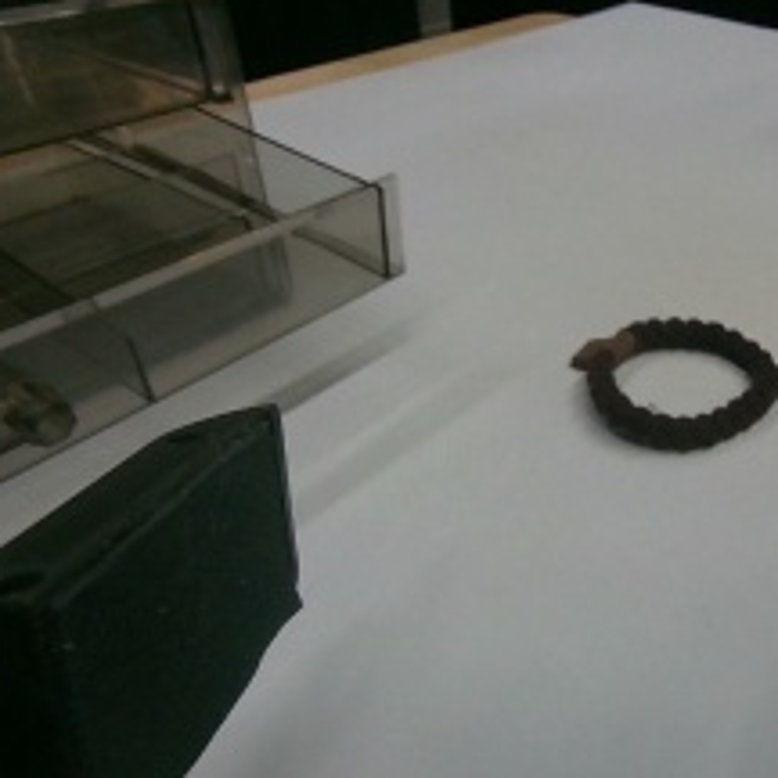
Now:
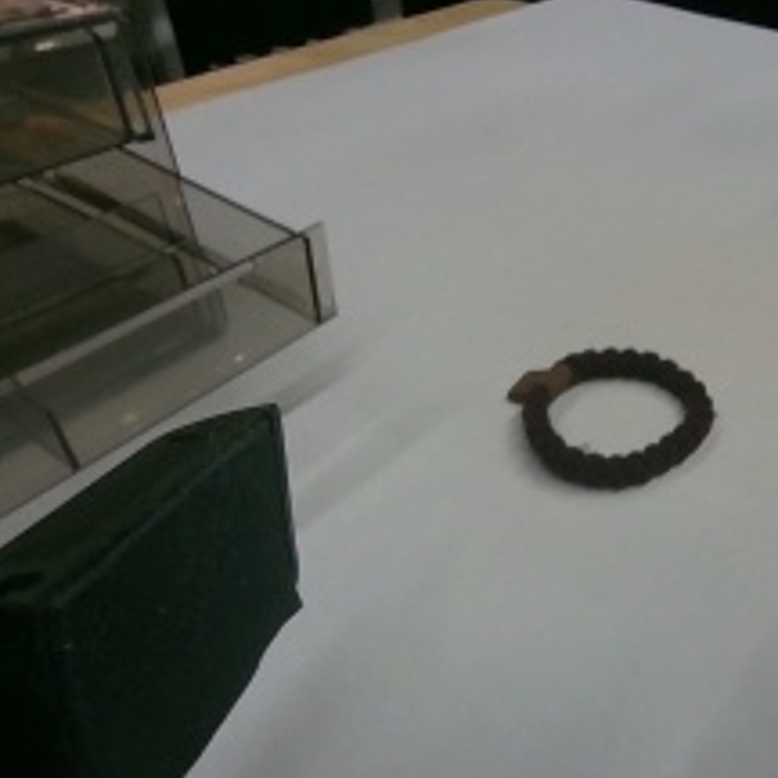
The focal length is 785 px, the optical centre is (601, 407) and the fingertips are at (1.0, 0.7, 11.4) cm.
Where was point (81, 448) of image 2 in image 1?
[156, 381]
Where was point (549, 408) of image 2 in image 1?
[615, 372]
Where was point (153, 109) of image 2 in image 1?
[233, 72]
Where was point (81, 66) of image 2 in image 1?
[165, 26]
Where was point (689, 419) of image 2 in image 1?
[756, 386]
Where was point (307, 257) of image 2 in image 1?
[380, 209]
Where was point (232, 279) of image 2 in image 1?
[306, 223]
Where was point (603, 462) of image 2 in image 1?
[670, 423]
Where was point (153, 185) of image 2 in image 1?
[226, 145]
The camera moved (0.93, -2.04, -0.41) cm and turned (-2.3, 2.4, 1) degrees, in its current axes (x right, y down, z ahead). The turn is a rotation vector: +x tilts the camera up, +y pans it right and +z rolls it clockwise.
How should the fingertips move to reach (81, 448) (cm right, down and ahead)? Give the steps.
In image 1: (156, 381)
Lens distortion: small
Corrected for the turn = (156, 381) rotated by (2.3, -2.4, -1) degrees = (110, 357)
Disparity in y = 357 - 448 = -91 px
Pixels from centre = 357 - 407 = -50 px
Depth = (focal length × move down - pixels from centre × move ahead) / disparity = (785 × (-2.04) - (-50) × (-0.41)) / (-91) = (-1601.4 - 20.5) / (-91) = -1621.9 / (-91) = 17.8 cm
Right of the camera = (x - centre x) × depth / focal length = (81 - 601) × 17.8 / 785 = -11.8 cm
Down from the camera = (y - centre y) × depth / focal length = (448 - 407) × 17.8 / 785 = 0.9 cm
From the fingertips = (right, down, depth) - fingertips = (-11.8, 0.9, 17.8) - (1.0, 0.7, 11.4) = (-12.8, 0.2, 6.4) cm
Would closing now pinch that exact spot? no
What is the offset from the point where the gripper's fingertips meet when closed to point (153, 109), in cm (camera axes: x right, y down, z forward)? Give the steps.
In image 1: (233, 72)
Lens distortion: small
Corrected for the turn = (233, 72) rotated by (2.3, -2.4, -1) degrees = (178, 33)
Disparity in y = 33 - 109 = -76 px
Pixels from centre = 33 - 407 = -374 px
Depth = (focal length × move down - pixels from centre × move ahead) / disparity = (785 × (-2.04) - (-374) × (-0.41)) / (-76) = (-1601.4 - 153.34) / (-76) = -1754.74 / (-76) = 23.1 cm
Right of the camera ≈ -13.4 cm
Down from the camera ≈ -8.8 cm
From the fingertips = (right, down, depth) - fingertips = (-13.4, -8.8, 23.1) - (1.0, 0.7, 11.4) = (-14.4, -9.5, 11.7) cm
Would closing now pinch that exact spot? no
